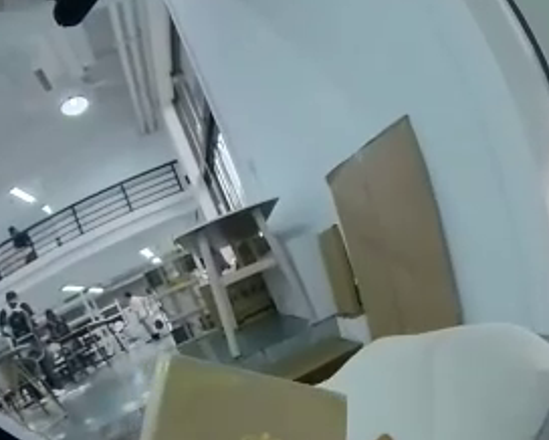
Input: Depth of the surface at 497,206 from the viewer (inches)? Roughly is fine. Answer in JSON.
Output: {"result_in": 29}
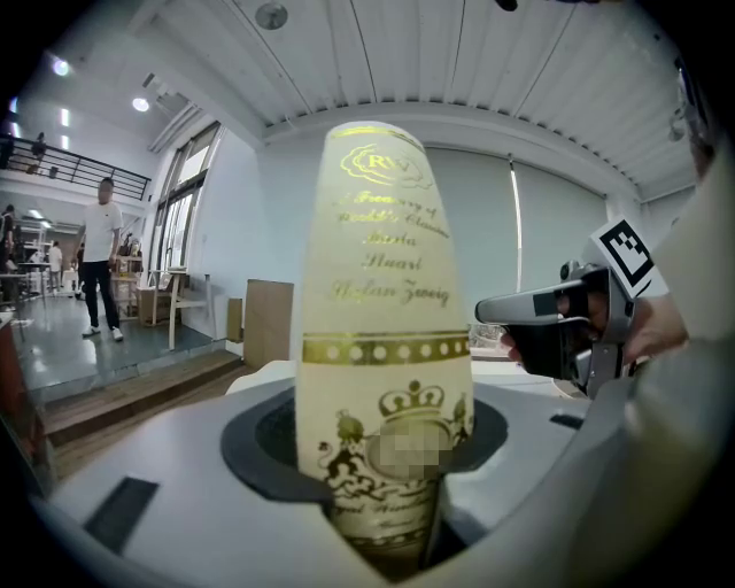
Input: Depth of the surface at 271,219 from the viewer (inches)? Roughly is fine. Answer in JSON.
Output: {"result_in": 63}
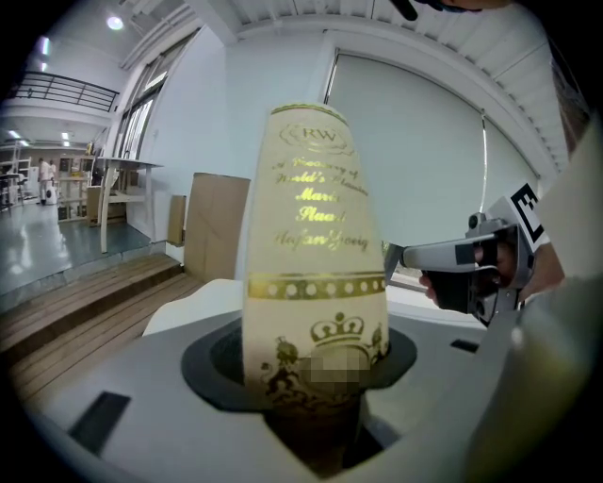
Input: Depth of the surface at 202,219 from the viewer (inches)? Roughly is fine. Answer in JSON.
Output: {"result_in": 42}
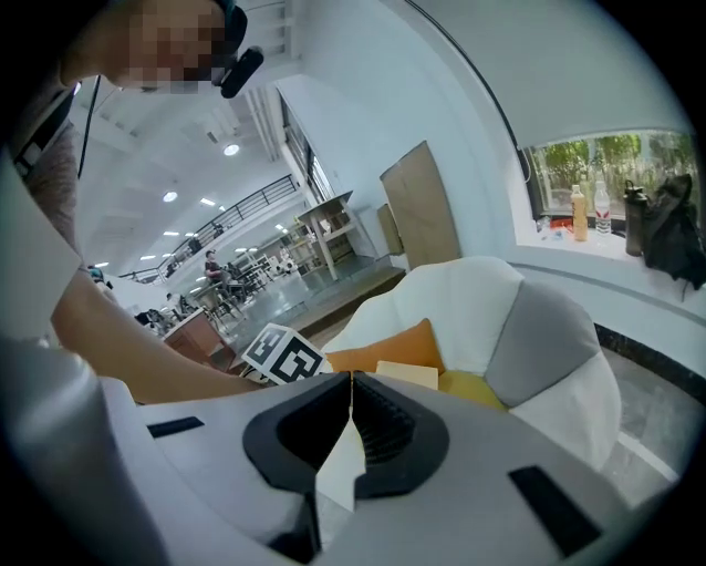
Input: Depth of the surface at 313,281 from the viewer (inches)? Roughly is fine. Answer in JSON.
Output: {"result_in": 86}
